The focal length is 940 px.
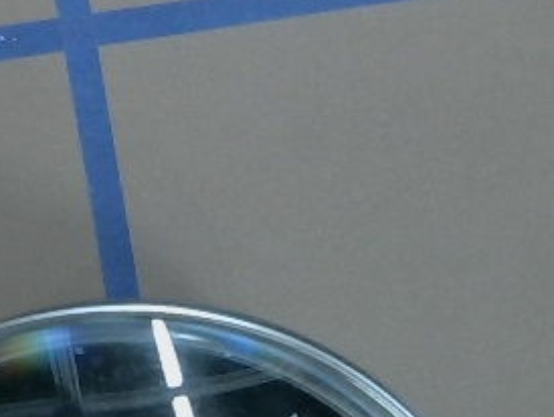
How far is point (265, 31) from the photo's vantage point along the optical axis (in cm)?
29.1

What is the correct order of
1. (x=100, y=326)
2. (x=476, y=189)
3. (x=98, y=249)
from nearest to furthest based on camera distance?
(x=100, y=326) < (x=98, y=249) < (x=476, y=189)

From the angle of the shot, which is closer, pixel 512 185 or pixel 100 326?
pixel 100 326

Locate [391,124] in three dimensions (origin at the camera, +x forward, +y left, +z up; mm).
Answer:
(299, -34, 25)

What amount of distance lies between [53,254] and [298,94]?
0.291 feet

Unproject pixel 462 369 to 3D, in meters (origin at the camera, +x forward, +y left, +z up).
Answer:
(0.298, -0.056, -0.050)

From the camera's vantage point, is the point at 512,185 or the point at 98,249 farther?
the point at 512,185

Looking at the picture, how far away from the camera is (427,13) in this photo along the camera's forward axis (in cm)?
30.4

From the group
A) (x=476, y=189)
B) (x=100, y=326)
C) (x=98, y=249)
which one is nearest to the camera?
(x=100, y=326)

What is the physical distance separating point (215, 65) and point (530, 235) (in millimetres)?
111

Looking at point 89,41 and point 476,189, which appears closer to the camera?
point 89,41

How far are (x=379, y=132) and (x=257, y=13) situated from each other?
0.052m

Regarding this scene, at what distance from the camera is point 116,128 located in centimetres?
27.8

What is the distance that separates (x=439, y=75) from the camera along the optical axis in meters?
0.303

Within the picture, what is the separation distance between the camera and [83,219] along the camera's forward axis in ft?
0.898

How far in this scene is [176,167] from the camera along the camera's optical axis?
0.924ft

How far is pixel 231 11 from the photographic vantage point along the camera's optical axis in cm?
28.9

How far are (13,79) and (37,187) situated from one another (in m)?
0.032

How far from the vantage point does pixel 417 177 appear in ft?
0.982

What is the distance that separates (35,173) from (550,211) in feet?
0.525

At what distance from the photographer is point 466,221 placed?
30.2 centimetres

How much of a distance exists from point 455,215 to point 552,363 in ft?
0.181

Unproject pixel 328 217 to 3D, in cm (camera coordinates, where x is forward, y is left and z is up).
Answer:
(29.2, -1.5, -0.3)
